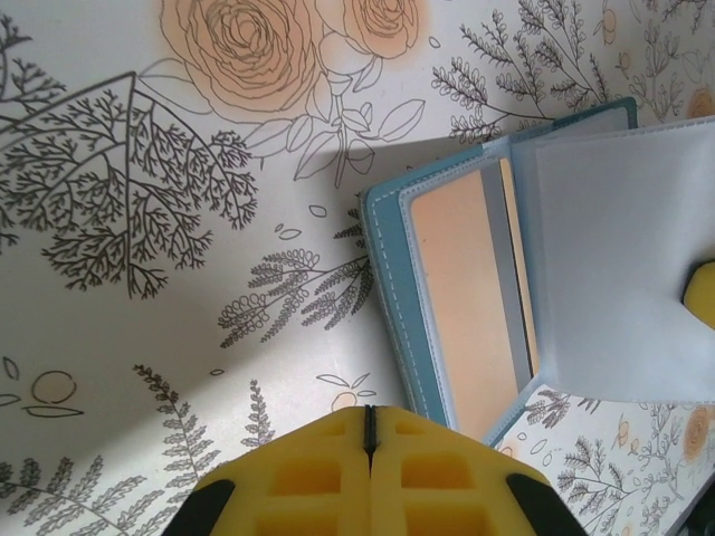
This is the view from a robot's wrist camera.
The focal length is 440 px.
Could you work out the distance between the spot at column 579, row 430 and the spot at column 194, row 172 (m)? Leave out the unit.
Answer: 0.205
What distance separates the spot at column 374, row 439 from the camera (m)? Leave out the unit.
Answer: 0.074
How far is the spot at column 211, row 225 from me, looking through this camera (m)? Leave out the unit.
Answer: 0.104
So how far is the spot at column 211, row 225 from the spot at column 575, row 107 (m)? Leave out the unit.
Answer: 0.155
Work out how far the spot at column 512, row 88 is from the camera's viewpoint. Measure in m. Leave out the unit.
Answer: 0.155
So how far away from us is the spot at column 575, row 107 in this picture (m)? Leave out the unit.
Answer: 0.177
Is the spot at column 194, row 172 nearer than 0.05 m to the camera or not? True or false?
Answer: false
